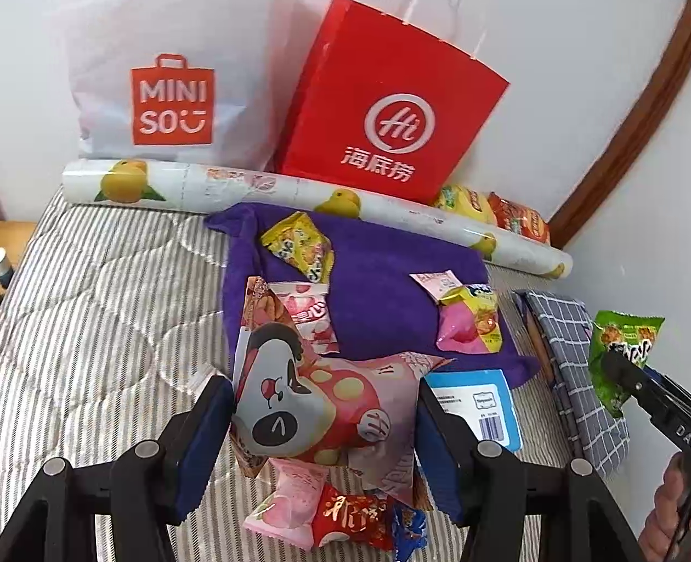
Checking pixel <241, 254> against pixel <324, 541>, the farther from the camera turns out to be pixel <241, 254>.
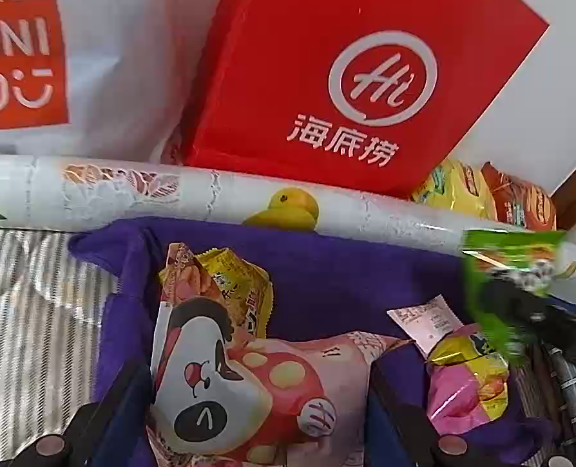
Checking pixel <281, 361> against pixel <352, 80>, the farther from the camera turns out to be pixel <352, 80>.
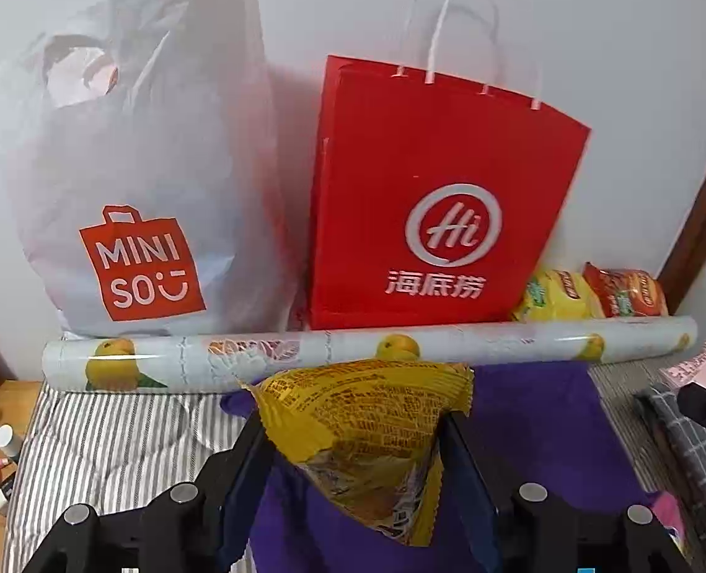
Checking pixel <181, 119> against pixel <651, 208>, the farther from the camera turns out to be pixel <651, 208>.
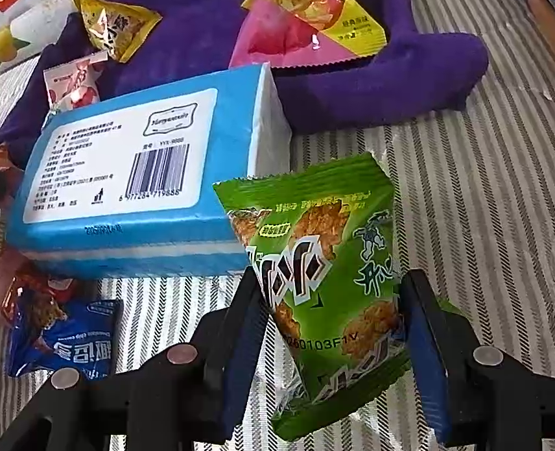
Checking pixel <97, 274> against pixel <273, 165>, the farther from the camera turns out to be pixel <97, 274>.
